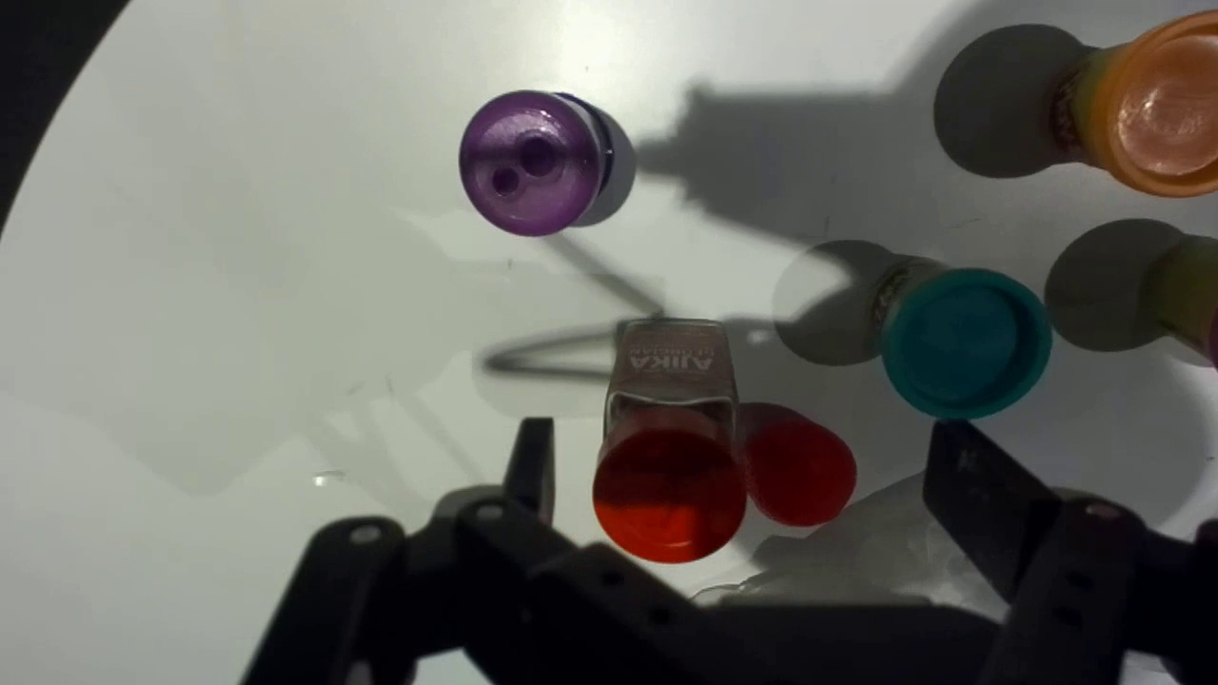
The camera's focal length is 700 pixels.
Question: Set the gripper width for the purple-lidded cup at (535,141): how wide is it, in cm?
Answer: 4.7

Question: Set the gripper width for the red cap at (670,498): how wide is it, in cm?
Answer: 4.2

Question: Any idea how far the teal-lidded cup at (962,331) is from the red cap at (670,498), in cm?
Answer: 11.5

